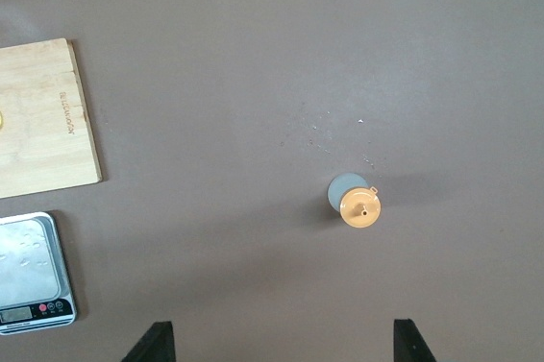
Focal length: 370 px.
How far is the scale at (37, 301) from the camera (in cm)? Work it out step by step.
True size ≈ 20.5 cm
Opposite edges: (21, 215), (39, 329)
Apparent size = √((39 - 21)² + (329 - 215)²) = 115 px
Depth = focal length · true size / apparent size = 370 · 20.5 / 115 = 66.0 cm
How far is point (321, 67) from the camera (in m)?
0.621
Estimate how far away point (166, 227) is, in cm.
65.2
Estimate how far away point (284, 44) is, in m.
0.617
